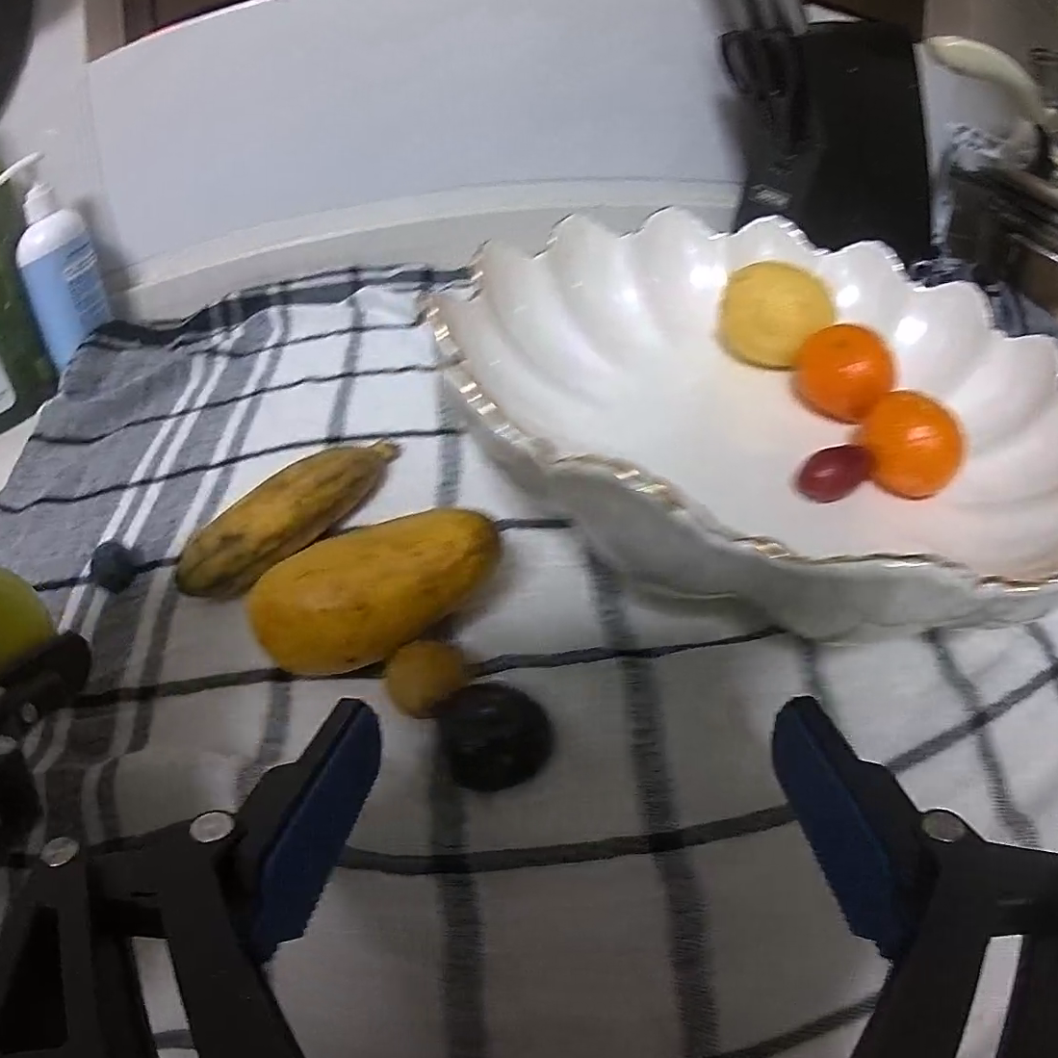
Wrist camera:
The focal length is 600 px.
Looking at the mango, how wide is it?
Approximately 3.6 centimeters
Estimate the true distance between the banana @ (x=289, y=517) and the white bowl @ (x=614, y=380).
Approximately 16.0 centimeters
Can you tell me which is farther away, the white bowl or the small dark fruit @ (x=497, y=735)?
The white bowl
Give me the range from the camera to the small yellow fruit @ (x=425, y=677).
Approximately 15.0 centimeters
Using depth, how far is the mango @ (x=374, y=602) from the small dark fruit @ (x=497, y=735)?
Approximately 4.6 centimeters
